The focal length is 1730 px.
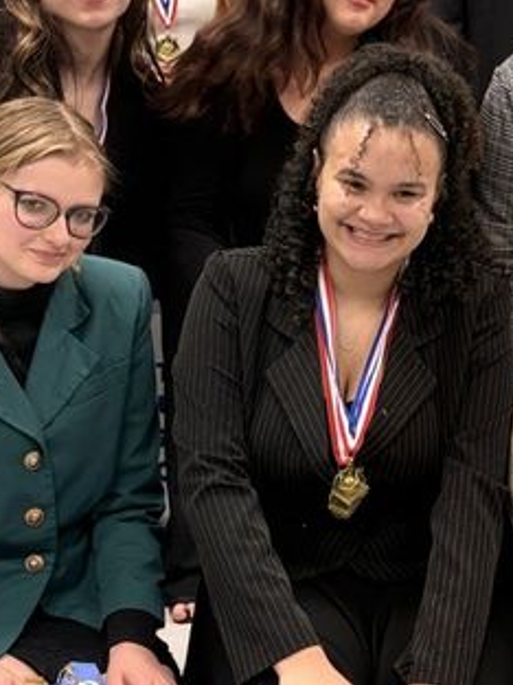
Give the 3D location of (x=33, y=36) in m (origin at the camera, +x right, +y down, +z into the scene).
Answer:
(-0.36, -0.49, 2.79)

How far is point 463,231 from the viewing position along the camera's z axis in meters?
2.33

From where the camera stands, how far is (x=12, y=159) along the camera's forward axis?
89.0 inches

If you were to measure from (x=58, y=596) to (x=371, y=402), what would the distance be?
0.52m

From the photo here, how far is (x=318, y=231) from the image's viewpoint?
92.4 inches

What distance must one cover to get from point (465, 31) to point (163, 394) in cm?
107

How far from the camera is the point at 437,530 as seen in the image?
2284 millimetres

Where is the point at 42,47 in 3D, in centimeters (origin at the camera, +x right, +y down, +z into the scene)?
(-34, -47, 280)

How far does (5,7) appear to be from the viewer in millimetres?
2874

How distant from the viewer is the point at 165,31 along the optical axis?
3.42 meters

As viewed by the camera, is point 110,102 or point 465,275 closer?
point 465,275

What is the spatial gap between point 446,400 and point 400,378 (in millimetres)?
80

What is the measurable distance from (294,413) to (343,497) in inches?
5.1

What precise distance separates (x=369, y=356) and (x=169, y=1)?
1.37m

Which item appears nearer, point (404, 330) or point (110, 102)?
point (404, 330)

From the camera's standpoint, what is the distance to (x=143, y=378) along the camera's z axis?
95.0 inches

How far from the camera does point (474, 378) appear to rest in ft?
7.66

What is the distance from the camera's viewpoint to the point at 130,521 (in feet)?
7.93

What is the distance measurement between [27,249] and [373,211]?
452 mm

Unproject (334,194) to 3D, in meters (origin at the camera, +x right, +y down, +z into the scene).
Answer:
(0.10, -0.19, 2.24)
